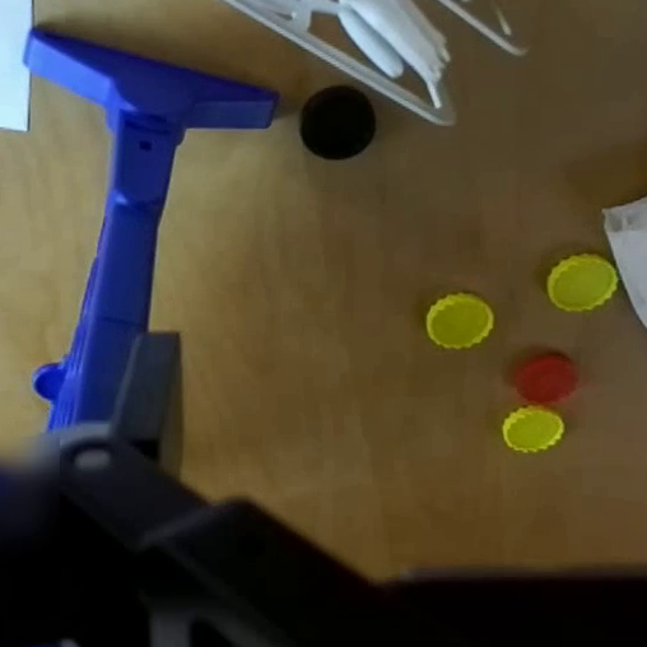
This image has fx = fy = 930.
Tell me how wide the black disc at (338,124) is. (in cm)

I'd estimate 3 centimeters.

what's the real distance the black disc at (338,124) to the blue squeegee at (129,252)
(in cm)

Estimated: 13 centimeters.

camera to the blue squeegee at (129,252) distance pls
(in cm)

Depth: 30 centimeters.

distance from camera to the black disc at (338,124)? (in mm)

Roughly 385 millimeters.

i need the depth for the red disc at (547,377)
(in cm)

Estimated at 48 centimeters.

